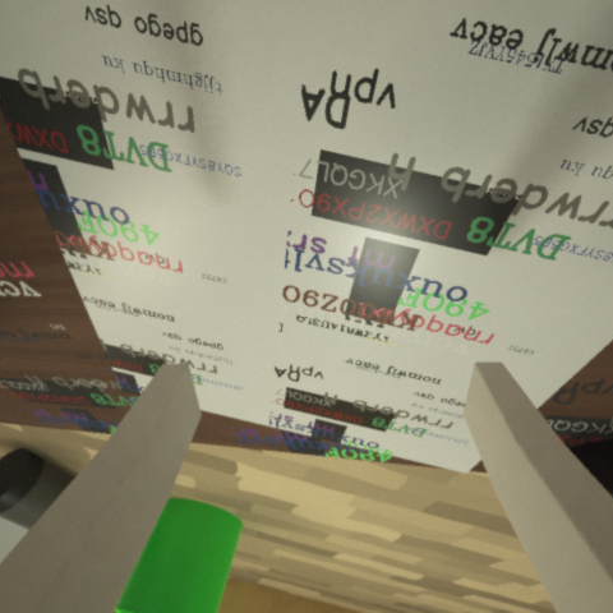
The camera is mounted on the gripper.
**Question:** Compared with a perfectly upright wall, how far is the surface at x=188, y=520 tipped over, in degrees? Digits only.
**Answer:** 0

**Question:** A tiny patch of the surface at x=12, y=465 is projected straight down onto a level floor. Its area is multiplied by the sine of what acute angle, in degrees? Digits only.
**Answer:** 0

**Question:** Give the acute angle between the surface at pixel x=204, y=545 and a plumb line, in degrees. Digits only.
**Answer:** 0

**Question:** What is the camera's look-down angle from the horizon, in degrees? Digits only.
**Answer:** 44

